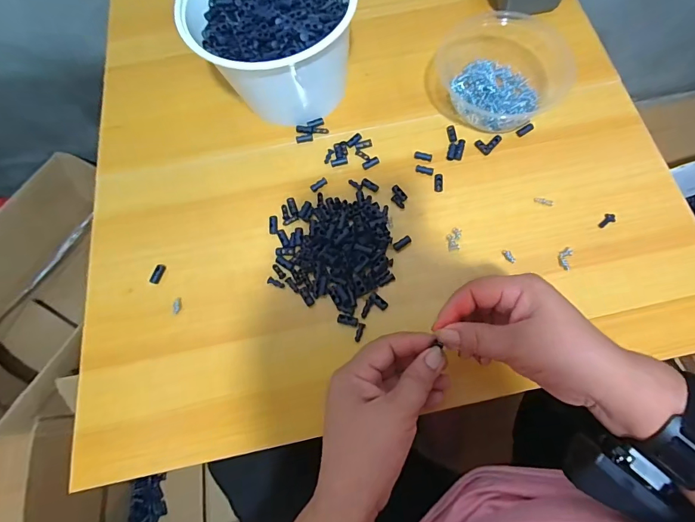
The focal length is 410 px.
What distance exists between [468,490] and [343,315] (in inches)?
7.19

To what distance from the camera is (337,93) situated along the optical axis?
45.1cm

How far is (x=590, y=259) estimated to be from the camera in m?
0.367

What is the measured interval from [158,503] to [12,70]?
753 millimetres

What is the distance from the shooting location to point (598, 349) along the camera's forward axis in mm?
245

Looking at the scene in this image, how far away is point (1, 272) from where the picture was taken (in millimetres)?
879

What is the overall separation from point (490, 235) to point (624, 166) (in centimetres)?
16.3

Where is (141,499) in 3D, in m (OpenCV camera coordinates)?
(-0.361, 0.424, 0.817)

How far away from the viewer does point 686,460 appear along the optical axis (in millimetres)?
224

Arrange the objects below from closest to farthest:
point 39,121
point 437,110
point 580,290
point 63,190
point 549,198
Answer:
point 580,290
point 549,198
point 437,110
point 39,121
point 63,190

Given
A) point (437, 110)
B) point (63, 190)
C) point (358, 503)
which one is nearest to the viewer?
point (358, 503)

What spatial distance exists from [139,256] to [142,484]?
22.95 inches

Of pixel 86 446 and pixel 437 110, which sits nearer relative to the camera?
pixel 86 446

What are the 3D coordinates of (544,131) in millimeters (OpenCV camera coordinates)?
(214, -139, 413)

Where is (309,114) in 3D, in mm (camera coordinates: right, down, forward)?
(-40, -164, 454)

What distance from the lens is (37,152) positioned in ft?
2.724

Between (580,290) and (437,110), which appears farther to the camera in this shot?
(437,110)

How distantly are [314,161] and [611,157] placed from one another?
31.3 cm

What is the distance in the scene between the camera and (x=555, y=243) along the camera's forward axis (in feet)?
1.248

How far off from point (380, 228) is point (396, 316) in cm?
8.6

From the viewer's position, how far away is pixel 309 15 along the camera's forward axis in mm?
392

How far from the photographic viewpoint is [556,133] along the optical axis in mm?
410

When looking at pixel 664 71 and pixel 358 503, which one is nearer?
pixel 358 503
